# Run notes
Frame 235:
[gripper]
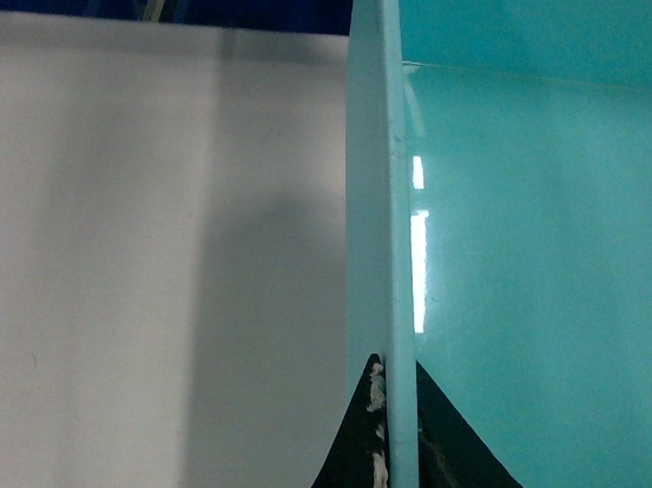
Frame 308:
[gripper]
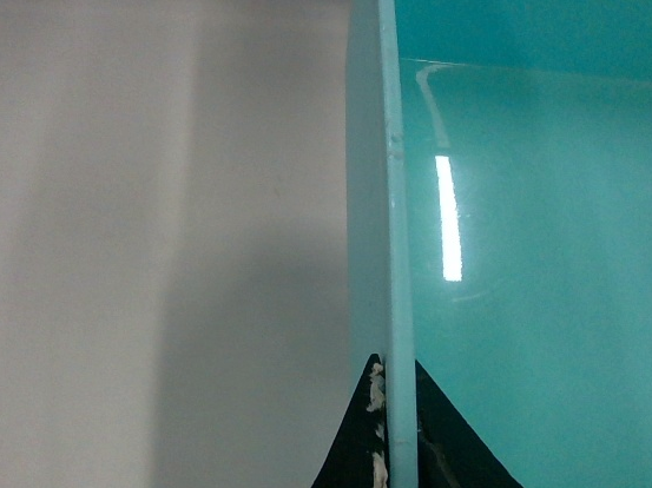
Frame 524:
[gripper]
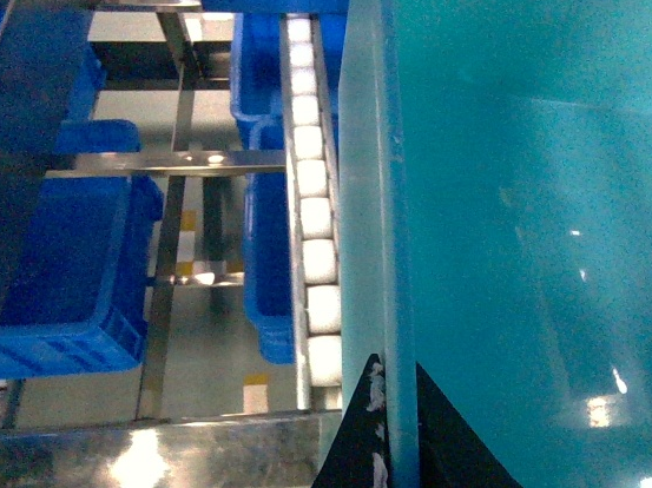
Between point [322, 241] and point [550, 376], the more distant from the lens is point [322, 241].
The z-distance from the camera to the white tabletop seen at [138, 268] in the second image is 30.6 cm.
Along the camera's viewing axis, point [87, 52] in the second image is 39.0 cm out.
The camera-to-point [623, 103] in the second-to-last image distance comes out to 22.1 cm.
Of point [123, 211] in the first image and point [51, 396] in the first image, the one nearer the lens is point [51, 396] in the first image.
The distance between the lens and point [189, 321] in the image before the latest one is 29.1 cm.
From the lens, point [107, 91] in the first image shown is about 34.5 cm away.
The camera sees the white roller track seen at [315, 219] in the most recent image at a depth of 34.1 cm.
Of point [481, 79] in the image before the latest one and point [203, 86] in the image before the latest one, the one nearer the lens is point [481, 79] in the image before the latest one.
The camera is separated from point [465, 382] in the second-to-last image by 16.9 cm.
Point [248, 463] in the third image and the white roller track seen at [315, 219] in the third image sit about 16.5 cm from each other.
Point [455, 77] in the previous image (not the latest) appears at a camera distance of 21.3 cm.
